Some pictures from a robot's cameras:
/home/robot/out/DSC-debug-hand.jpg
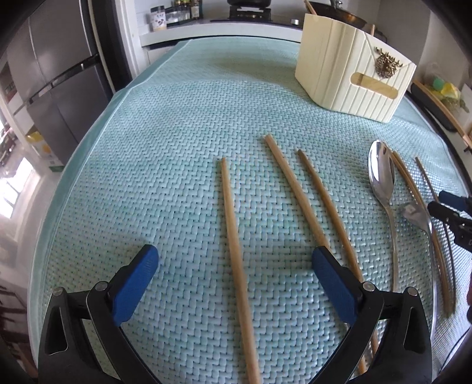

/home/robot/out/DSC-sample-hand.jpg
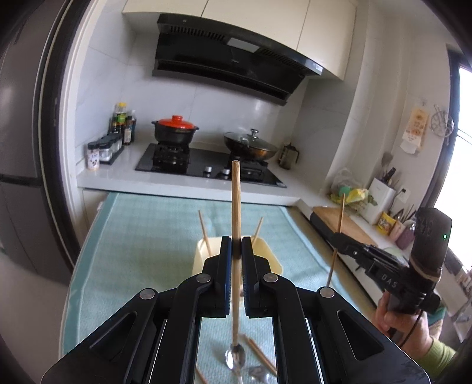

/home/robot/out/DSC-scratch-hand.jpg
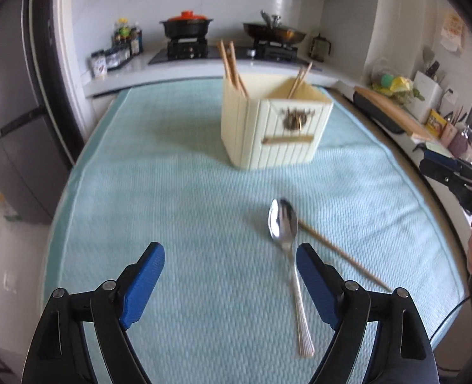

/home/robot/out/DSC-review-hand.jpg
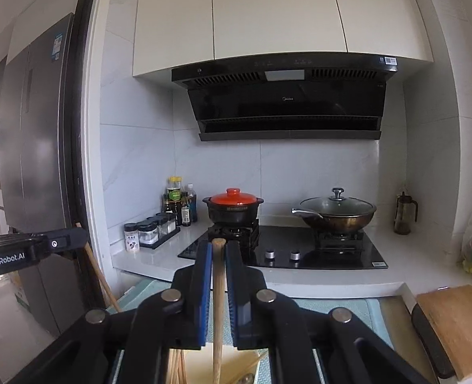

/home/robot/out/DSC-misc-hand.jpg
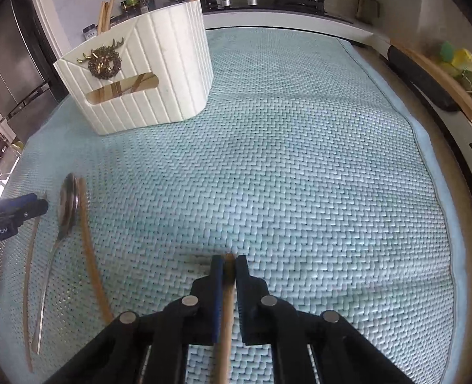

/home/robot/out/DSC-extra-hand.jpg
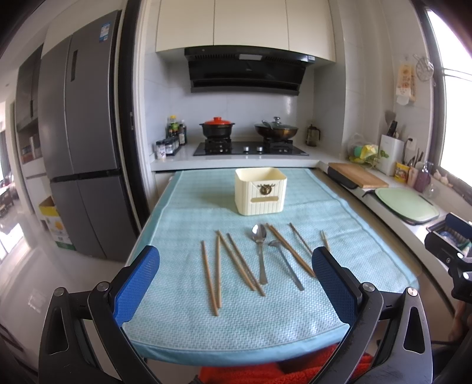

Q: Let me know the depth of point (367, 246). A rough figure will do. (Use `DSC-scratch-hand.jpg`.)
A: It's roughly 242 mm from the lens.
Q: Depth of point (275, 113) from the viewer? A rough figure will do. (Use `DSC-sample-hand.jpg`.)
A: I'd estimate 1212 mm.
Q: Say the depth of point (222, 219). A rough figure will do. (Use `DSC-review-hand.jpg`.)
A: Approximately 973 mm.
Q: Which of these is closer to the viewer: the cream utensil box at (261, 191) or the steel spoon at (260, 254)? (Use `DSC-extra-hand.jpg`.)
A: I'd say the steel spoon.
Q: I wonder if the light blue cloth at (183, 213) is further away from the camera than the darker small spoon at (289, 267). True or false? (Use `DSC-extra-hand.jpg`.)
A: True.
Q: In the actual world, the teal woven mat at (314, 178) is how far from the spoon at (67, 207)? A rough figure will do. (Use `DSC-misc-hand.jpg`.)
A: ~222 mm
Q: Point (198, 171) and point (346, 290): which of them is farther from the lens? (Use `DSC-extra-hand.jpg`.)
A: I think point (198, 171).
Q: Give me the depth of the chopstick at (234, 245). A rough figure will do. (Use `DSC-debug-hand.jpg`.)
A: Somewhere near 113 mm.
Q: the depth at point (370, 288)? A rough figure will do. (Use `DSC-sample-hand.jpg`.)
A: Somewhere near 430 mm.
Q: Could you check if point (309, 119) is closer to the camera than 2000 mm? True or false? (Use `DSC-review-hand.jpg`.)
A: True.
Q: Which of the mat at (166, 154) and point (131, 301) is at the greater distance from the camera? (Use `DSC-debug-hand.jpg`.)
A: The farther one is the mat at (166, 154).
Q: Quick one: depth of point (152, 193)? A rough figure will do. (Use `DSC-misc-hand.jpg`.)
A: Close to 157 mm.
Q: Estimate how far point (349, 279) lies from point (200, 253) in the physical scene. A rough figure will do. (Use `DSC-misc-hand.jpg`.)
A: About 104 mm.
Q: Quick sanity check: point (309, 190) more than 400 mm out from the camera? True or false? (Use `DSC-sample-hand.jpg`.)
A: True.
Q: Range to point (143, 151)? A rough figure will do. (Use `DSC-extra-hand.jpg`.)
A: Somewhere near 885 mm.
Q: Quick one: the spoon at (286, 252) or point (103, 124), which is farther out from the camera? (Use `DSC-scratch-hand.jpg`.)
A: Point (103, 124) lies farther out.
